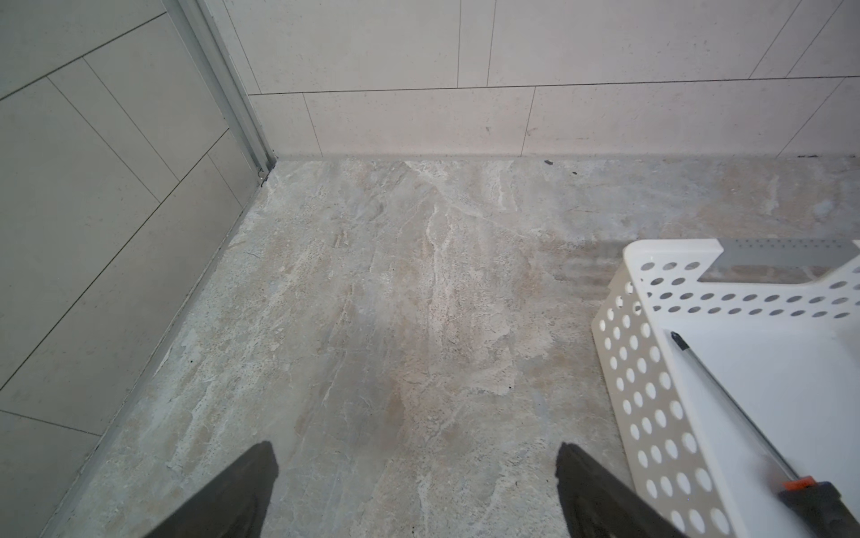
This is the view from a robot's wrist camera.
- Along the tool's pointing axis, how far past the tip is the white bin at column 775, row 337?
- About 12.8 centimetres, forward only.
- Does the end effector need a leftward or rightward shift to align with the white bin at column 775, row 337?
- Right, that's it.
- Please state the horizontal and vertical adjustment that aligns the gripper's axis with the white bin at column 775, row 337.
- It's 27.9 centimetres to the right and 6.3 centimetres down in the gripper's frame.
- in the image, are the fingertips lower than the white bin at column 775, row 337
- Yes.
